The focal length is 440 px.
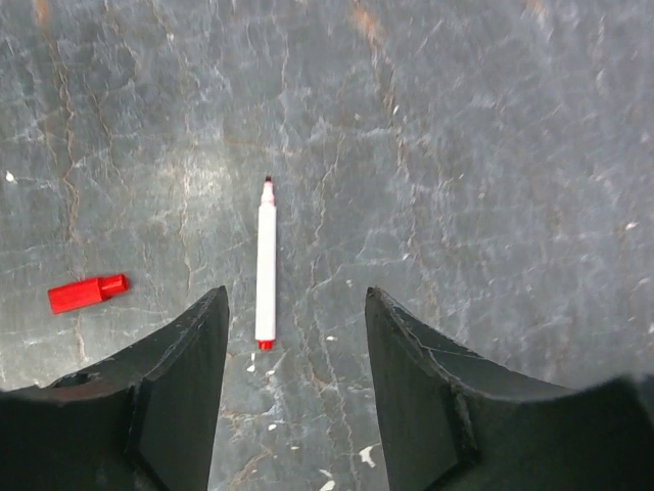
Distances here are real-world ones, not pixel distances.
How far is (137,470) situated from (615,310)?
27.2 cm

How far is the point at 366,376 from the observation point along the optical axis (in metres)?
0.23

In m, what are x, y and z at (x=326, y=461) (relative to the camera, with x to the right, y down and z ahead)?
(0.000, 0.111, 0.225)

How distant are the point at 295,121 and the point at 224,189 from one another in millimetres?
52

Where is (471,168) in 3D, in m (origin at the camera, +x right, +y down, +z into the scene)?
(0.079, -0.043, 0.248)

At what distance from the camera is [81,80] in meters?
0.21

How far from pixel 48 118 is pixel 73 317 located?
0.328 ft

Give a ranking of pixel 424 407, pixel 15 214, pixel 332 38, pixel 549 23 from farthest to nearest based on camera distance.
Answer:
pixel 549 23 > pixel 332 38 > pixel 15 214 > pixel 424 407

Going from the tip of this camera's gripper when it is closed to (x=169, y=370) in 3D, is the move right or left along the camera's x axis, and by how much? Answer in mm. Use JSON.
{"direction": "left", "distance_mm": 20}

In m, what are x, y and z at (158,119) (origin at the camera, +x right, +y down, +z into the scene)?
(-0.086, -0.064, 0.221)

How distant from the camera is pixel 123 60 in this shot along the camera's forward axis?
219 mm

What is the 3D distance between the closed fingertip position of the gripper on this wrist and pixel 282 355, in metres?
0.09

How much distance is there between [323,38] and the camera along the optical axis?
0.24 meters

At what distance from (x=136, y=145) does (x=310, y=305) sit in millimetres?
120

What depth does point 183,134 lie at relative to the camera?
222mm

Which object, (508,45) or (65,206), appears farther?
(508,45)

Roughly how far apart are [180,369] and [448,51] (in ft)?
0.76

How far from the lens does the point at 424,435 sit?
77mm

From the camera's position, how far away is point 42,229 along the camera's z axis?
0.21 m

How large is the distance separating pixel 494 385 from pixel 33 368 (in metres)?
0.22

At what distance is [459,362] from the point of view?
0.287 feet

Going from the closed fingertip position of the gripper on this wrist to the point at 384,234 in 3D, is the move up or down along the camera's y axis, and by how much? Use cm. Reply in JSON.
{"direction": "up", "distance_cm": 2.3}

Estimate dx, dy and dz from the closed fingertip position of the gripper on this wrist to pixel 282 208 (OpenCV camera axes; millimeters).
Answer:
(-13, -37, 79)

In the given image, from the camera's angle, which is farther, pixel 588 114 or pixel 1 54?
pixel 588 114

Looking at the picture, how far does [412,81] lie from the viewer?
0.24m

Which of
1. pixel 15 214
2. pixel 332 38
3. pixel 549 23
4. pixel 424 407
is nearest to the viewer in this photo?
pixel 424 407

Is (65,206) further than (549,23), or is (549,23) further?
(549,23)
